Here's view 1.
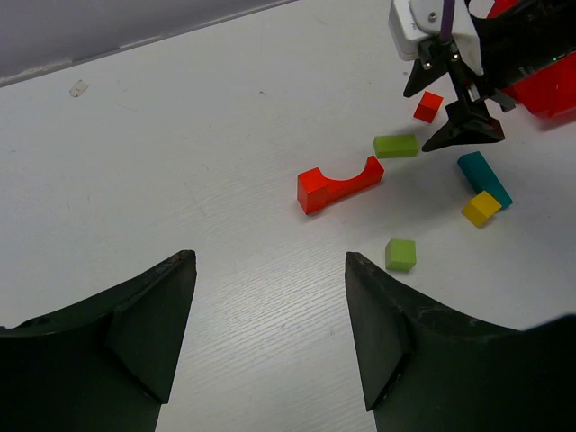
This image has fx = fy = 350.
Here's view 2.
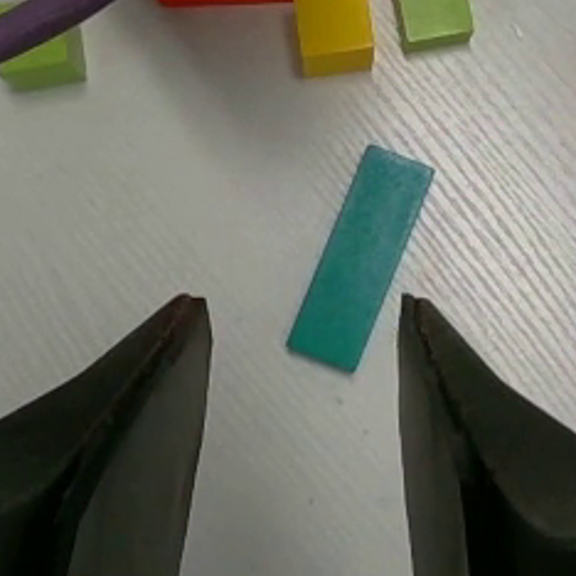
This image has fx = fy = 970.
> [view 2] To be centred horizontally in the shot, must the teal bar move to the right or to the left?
Left
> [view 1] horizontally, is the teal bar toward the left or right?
Right
